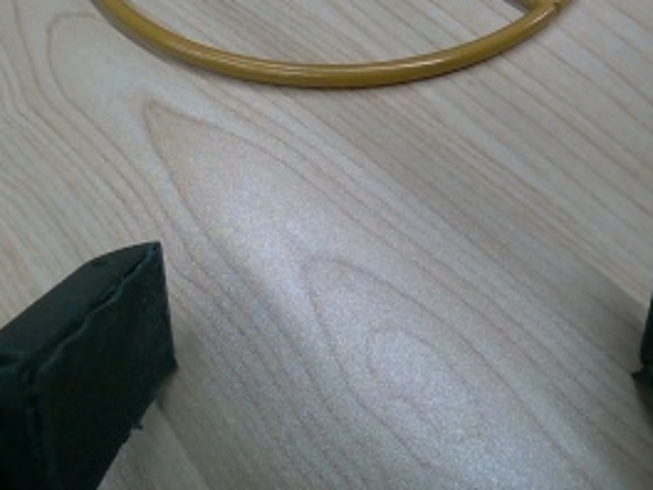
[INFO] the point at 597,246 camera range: 11 cm.
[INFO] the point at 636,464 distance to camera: 9 cm.
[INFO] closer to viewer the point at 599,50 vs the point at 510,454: The point at 510,454.
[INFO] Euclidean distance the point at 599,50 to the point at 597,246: 6 cm.
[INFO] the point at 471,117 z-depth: 12 cm.
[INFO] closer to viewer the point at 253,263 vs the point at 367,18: The point at 253,263.
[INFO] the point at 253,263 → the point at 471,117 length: 6 cm.
